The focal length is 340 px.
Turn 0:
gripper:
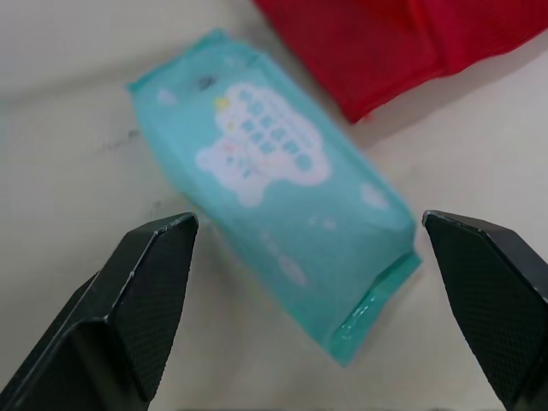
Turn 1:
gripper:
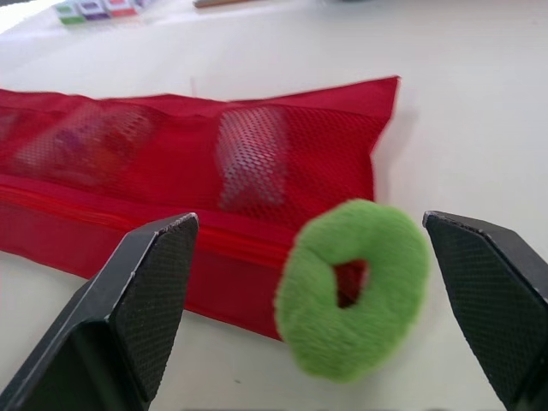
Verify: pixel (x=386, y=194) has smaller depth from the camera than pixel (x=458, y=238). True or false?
false

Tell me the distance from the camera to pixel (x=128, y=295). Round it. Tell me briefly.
About 6 cm.

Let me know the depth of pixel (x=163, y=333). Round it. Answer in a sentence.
Pixel (x=163, y=333) sits about 7 cm away.

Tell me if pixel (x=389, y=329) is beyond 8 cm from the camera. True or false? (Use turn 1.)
true

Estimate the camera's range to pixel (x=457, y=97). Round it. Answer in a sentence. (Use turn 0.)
I'd say 13 cm.

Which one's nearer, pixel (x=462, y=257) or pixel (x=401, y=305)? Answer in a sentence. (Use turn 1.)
That would be pixel (x=462, y=257).

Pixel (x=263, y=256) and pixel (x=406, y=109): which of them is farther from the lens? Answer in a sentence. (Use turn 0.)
Pixel (x=406, y=109) lies farther out.

